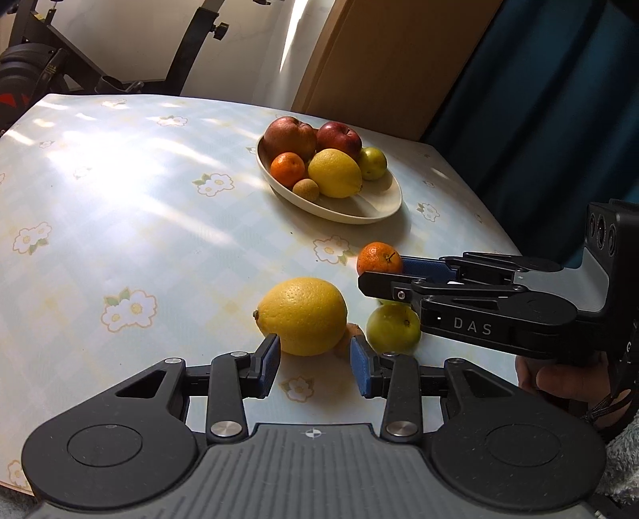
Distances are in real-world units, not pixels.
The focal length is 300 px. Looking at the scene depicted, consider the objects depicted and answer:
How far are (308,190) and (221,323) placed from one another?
16.7 centimetres

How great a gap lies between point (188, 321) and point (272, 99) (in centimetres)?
75.6

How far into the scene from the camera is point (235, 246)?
24.6 centimetres

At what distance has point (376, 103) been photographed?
0.545 m

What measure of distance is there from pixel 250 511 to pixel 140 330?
0.540 ft

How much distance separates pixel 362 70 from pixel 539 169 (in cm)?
41.0

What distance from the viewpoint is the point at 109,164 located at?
23.9 cm

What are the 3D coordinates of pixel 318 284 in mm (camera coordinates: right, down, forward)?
(0, 13, 187)

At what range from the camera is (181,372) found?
0.080 metres

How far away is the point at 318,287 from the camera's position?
185 mm

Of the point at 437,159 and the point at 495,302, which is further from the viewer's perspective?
the point at 437,159

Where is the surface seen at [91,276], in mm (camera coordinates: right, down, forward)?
(-161, 9, 164)

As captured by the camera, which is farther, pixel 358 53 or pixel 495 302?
pixel 358 53

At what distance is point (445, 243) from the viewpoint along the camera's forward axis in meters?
0.372

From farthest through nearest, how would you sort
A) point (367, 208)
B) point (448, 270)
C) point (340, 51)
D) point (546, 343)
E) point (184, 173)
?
point (340, 51) > point (367, 208) > point (184, 173) > point (448, 270) > point (546, 343)

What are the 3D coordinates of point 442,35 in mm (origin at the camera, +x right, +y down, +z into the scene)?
(251, -461, 422)

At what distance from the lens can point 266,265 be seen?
0.246 m

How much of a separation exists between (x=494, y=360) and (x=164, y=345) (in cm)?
31.0

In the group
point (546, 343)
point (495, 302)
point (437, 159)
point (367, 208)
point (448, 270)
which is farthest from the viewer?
point (437, 159)

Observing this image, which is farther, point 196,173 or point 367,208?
point 367,208

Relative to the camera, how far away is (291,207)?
1.001ft

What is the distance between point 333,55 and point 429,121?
0.286 m

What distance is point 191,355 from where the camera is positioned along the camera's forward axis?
171 mm
